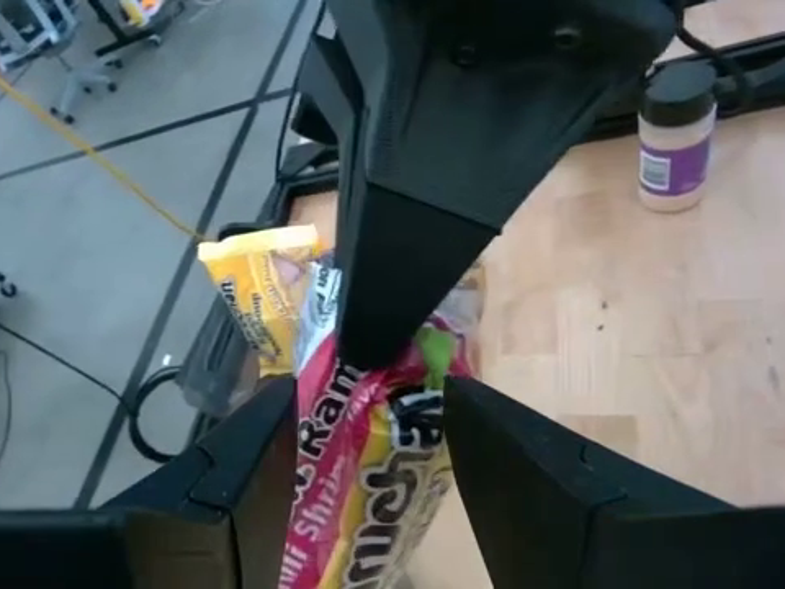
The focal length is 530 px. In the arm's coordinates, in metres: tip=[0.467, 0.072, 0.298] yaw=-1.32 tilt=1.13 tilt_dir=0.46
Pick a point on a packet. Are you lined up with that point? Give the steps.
Packet: at (360, 490)
Going straight down, the gripper lands at: (365, 392)
Error right in the picture ≈ -0.007 m
Error up in the picture ≈ -0.014 m
Picture right, in the arm's axes = (cos(yaw), sin(yaw)) = (cos(-1.32), sin(-1.32)) = (0.248, -0.969)
Picture up, in the arm's axes = (-sin(yaw), cos(yaw)) = (0.969, 0.248)
Move = error right × picture right + error up × picture up = -0.007 × (0.248, -0.969) + (-0.014) × (0.969, 0.248) = (-0.015, 0.003) m
New position = tip + move = (0.467, 0.072) + (-0.015, 0.003) = (0.452, 0.075) m
Length of the move = √((-0.015)² + 0.003²) = 0.015 m
Lined up (within 0.02 m)? 0.015 < 0.02, so yes
